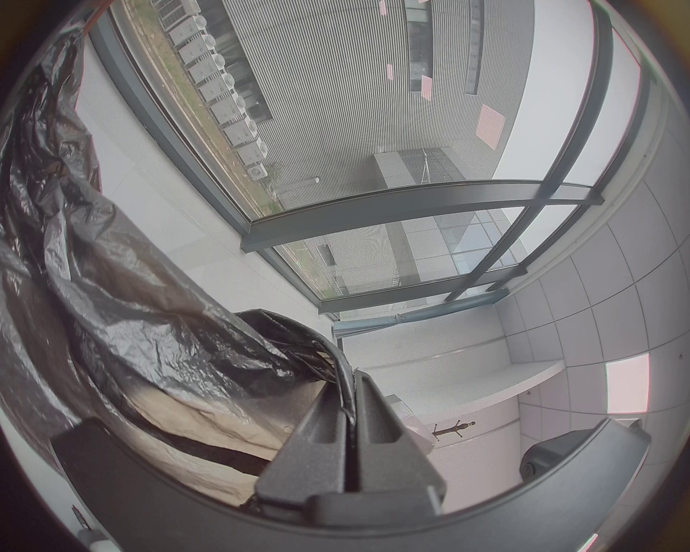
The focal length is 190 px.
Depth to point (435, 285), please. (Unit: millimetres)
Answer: Approximately 2182 millimetres
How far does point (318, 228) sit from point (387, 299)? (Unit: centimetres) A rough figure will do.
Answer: Approximately 151 centimetres
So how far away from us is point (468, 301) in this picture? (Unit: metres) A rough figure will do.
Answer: Approximately 2.70 metres
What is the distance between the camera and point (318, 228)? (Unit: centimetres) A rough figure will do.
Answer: Approximately 95 centimetres
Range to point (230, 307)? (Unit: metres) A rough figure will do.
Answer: Approximately 0.82 metres
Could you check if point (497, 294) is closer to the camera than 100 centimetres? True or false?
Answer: False
